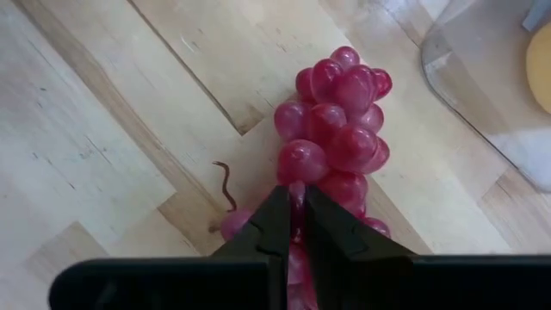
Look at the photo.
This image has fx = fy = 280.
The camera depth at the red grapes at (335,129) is 112 mm.
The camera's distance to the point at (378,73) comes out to 126 mm.
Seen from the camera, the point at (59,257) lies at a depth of 132 mm.
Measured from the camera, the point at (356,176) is 108 mm away.
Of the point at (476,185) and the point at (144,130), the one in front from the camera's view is the point at (144,130).
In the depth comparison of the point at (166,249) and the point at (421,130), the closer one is the point at (166,249).
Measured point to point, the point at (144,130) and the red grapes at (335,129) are 96 mm apart.
